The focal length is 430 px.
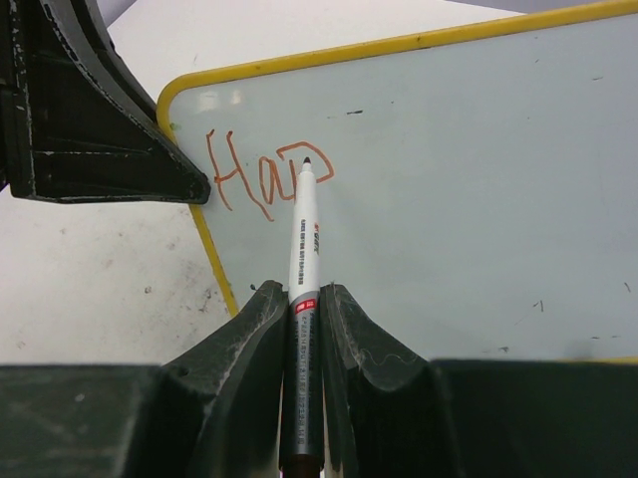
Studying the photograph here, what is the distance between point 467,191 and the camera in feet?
0.70

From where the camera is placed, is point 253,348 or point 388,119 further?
point 388,119

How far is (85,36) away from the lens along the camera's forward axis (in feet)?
0.56

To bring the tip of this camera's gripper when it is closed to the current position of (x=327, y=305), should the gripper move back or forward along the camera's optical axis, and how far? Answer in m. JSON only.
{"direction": "back", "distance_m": 0.032}

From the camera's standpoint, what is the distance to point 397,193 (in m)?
0.22

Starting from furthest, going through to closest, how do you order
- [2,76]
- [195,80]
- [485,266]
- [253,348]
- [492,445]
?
[485,266]
[195,80]
[2,76]
[253,348]
[492,445]

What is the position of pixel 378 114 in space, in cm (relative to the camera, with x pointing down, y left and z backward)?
(-5.6, -2.7, -19.6)

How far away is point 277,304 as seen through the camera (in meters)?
0.12

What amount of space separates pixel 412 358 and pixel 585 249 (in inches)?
7.59

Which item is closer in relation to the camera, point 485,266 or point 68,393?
point 68,393

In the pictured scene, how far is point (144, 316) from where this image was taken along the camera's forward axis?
375 mm

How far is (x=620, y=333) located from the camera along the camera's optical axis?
259mm

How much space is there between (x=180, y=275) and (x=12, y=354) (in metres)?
0.17

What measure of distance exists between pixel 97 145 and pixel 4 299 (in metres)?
0.32

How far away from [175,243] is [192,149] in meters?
0.21

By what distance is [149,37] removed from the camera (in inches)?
23.45

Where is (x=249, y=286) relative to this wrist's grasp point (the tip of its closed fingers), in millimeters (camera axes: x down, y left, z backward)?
(10, 35, -104)

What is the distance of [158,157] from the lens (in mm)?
203

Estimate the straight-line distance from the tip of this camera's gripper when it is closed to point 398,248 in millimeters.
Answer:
99

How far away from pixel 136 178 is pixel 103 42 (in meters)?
0.06

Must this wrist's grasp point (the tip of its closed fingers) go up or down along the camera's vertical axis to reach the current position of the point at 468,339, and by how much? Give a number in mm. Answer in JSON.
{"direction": "down", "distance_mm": 44}

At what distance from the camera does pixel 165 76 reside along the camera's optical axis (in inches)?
21.34

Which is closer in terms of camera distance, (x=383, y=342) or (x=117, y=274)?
(x=383, y=342)

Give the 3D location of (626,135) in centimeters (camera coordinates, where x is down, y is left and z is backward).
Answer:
(-4.7, -13.9, -19.5)

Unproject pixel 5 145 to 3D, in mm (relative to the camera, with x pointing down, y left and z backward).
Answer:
(-39, 131, -177)

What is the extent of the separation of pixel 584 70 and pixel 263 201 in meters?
0.15

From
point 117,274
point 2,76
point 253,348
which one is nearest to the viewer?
point 253,348
